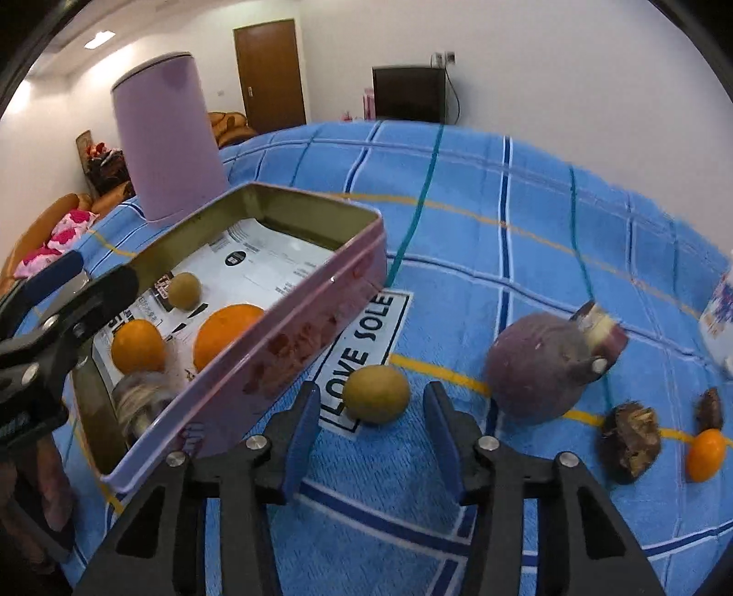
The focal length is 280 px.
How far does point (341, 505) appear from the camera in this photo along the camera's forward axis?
0.315 feet

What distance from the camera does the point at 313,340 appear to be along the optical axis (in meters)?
0.138

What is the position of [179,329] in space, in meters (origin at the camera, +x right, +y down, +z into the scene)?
(-0.132, 0.009, 0.163)

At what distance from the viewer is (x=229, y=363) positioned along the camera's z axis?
0.321 ft

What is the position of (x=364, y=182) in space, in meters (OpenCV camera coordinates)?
(-0.005, -0.135, 0.262)

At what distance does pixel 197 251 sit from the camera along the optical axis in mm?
202

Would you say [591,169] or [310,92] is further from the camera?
[310,92]

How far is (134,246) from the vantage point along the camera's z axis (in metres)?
0.256

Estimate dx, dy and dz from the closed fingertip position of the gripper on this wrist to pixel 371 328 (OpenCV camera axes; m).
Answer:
(0.000, -0.030, 0.031)

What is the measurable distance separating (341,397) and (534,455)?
9.9 cm

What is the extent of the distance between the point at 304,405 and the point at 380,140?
0.296 m

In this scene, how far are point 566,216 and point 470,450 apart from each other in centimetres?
25.8

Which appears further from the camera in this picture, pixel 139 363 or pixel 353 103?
pixel 353 103

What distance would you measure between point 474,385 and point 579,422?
0.065m

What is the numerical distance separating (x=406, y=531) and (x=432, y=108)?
1.816 metres

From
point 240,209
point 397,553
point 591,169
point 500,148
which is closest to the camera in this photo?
point 397,553

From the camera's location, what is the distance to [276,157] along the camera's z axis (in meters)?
0.313

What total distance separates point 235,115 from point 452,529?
4.056m

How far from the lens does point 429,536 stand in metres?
0.084

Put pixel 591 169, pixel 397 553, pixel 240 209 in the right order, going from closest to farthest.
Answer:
pixel 397 553
pixel 240 209
pixel 591 169

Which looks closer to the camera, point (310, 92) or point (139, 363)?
point (139, 363)

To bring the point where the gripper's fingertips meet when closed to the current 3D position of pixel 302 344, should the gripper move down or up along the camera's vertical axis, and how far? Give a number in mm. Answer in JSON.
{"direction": "up", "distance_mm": 23}

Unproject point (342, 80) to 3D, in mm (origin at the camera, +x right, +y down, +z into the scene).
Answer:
(-288, -2445, 2152)

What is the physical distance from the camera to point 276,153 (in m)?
0.313

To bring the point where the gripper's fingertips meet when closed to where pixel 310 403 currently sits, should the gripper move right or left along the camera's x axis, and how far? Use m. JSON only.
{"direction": "left", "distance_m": 0.024}

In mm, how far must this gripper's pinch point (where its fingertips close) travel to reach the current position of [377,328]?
42

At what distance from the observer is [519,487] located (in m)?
0.055
